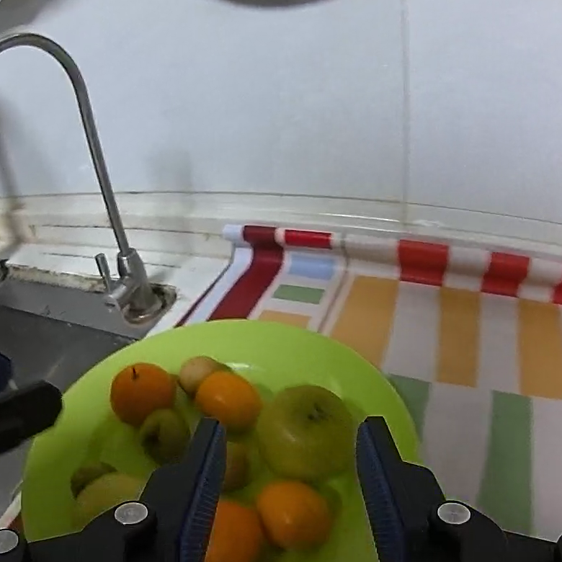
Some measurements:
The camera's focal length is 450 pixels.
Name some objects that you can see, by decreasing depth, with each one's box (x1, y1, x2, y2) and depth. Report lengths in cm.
- orange fruit: [110, 362, 176, 427], 24.0 cm
- orange fruit: [195, 370, 262, 432], 23.9 cm
- green apple: [138, 409, 191, 464], 22.8 cm
- green apple: [257, 385, 356, 481], 19.8 cm
- orange fruit: [256, 480, 333, 550], 17.9 cm
- green apple: [73, 472, 144, 529], 17.2 cm

